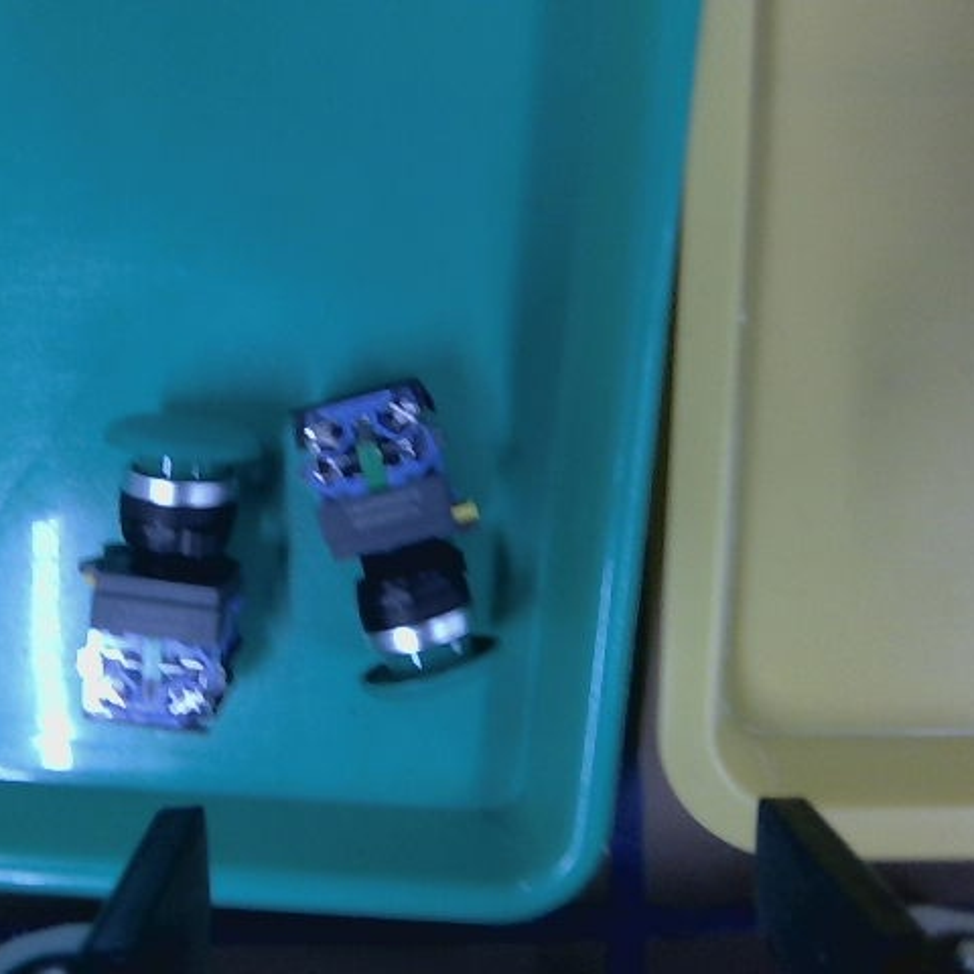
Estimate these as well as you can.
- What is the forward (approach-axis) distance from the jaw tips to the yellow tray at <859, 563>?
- 10.3 centimetres
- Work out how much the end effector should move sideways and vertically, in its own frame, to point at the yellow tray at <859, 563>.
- right by 11.2 centimetres, up by 2.6 centimetres
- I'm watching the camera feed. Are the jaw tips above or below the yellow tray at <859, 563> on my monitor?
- below
